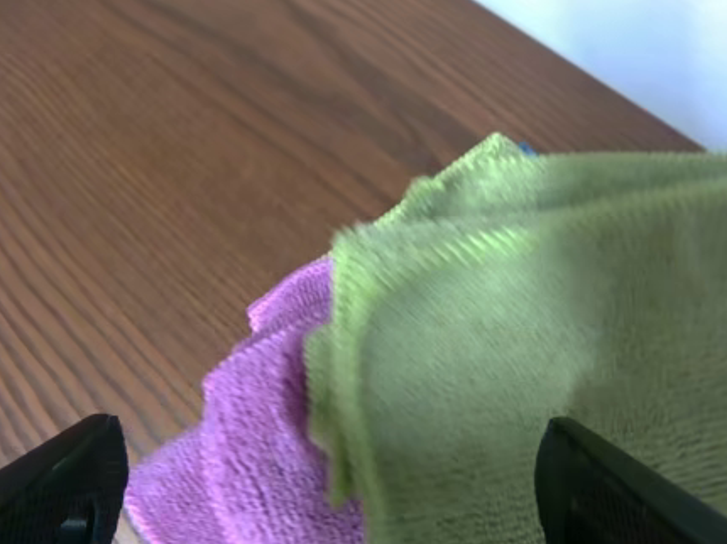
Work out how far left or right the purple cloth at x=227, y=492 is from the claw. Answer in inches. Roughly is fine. From here, 1in left.
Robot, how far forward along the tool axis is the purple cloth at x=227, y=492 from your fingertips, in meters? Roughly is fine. Close to 0.03m.
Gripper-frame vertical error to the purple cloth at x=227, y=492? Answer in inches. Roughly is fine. Go 2in down.
